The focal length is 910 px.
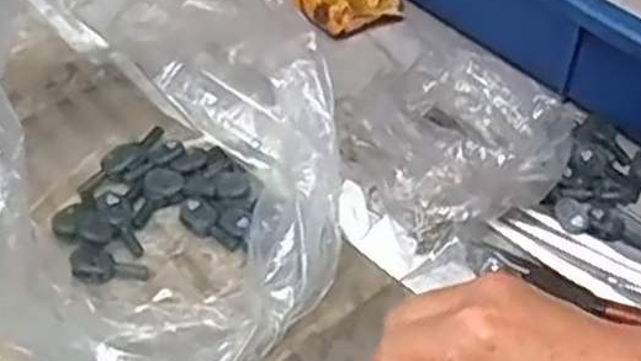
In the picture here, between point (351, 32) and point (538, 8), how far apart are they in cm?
11.8

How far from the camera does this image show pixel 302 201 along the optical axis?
1.322 feet

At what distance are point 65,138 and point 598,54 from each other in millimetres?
277

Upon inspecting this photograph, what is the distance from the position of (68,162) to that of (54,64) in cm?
7.1

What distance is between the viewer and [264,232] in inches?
15.91

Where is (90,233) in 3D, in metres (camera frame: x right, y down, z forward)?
(-0.104, 0.024, 0.411)

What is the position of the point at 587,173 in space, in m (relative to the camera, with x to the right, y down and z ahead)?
(0.139, -0.004, 0.467)

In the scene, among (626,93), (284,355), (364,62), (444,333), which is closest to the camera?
(444,333)

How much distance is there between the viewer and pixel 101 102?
19.34 inches

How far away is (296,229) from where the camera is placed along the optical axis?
40.0cm

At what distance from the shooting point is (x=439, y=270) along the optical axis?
0.429m

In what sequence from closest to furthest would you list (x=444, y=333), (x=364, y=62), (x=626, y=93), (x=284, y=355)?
1. (x=444, y=333)
2. (x=284, y=355)
3. (x=626, y=93)
4. (x=364, y=62)

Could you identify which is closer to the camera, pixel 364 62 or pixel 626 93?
pixel 626 93

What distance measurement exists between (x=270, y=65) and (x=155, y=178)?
0.258 feet

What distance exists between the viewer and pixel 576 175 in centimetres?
46.5

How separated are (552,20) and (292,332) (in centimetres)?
21.5

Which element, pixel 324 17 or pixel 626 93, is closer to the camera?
pixel 626 93

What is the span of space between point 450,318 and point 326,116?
0.130m

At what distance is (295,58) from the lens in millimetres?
430

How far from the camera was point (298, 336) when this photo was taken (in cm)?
40.0

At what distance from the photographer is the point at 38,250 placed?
1.250ft

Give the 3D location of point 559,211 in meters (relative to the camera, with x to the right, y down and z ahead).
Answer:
(0.119, 0.015, 0.448)
